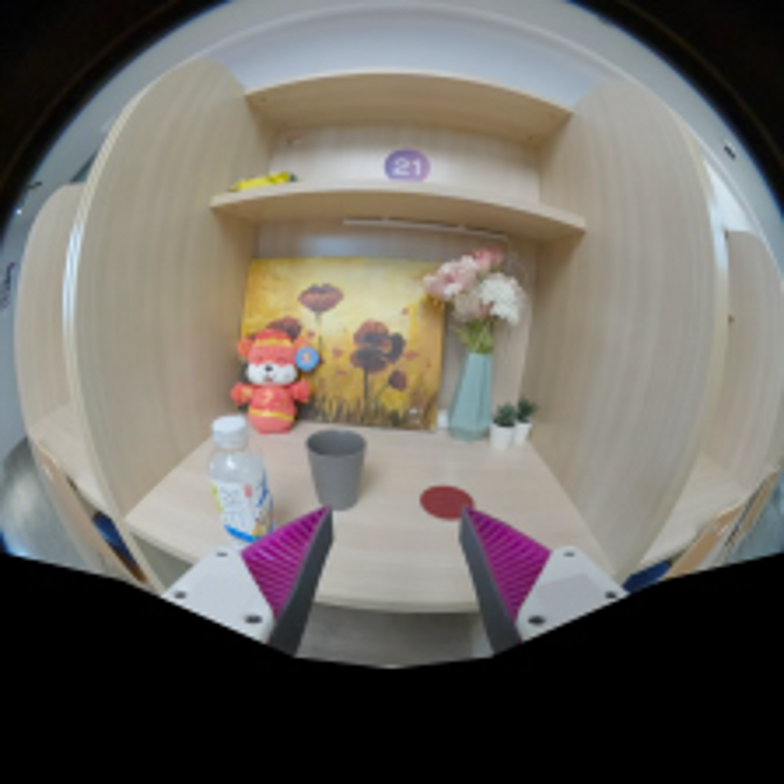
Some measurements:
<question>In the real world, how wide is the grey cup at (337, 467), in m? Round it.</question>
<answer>roughly 0.07 m</answer>
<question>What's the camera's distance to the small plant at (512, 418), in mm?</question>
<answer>The small plant at (512, 418) sits about 647 mm away.</answer>
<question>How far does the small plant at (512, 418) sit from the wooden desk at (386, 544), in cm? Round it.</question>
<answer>I'd say 41 cm.</answer>
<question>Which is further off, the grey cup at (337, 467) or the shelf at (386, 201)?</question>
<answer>the shelf</answer>
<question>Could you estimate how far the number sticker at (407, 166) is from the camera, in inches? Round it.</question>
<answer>Its depth is about 25 in.</answer>
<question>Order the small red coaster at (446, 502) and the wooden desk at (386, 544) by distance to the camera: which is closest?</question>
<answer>The wooden desk is closer.</answer>
